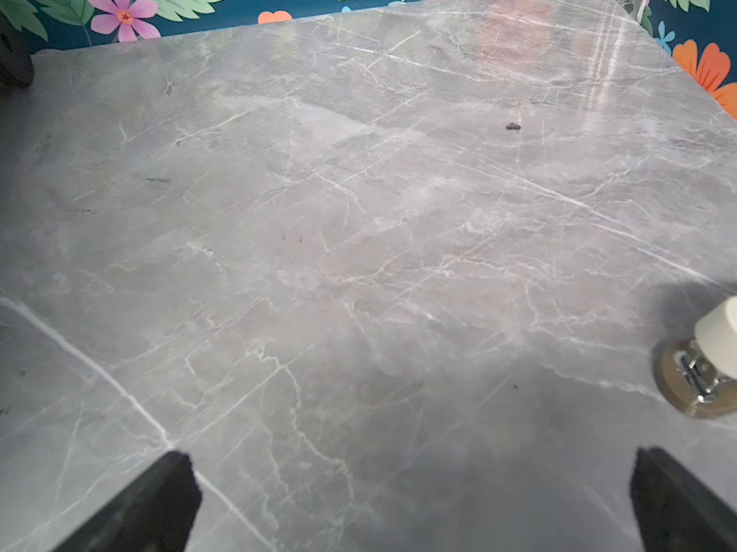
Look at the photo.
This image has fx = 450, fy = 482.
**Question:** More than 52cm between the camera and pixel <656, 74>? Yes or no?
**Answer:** no

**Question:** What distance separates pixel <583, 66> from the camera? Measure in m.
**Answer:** ~0.294m

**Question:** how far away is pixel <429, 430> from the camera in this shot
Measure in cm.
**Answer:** ~18.0cm

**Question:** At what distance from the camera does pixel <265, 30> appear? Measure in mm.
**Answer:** ~375mm

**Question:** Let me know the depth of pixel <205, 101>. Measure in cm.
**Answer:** ~32.4cm

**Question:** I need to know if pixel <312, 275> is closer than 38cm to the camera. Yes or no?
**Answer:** yes

